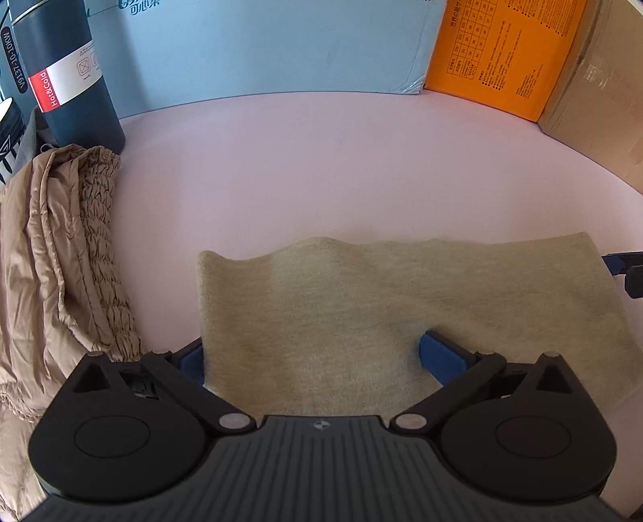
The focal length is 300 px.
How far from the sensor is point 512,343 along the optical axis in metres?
0.15

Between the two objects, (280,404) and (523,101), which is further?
(523,101)

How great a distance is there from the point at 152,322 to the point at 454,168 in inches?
10.47

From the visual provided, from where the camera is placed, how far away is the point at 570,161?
304 millimetres

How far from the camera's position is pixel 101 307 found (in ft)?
0.43

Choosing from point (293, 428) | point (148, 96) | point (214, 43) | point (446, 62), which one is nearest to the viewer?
point (293, 428)

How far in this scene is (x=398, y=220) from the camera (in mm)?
205

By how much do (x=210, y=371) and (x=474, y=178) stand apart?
0.26 meters

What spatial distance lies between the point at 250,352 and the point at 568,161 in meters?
0.45

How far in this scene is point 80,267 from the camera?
131 mm

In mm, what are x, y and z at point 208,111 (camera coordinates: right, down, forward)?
(-118, -156, 270)

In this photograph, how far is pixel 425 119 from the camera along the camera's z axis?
289mm

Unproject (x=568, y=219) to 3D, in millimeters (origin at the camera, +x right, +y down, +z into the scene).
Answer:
(255, -45, 232)

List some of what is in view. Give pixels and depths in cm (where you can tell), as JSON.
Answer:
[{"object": "folded beige garment", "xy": [381, 297], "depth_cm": 16.1}, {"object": "tan quilted jacket", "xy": [52, 261]}, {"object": "blue box", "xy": [281, 44], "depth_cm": 24.3}]

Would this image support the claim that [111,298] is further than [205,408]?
Yes

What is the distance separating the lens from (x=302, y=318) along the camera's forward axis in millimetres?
153

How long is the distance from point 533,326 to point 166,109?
397mm

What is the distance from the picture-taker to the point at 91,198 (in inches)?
6.45
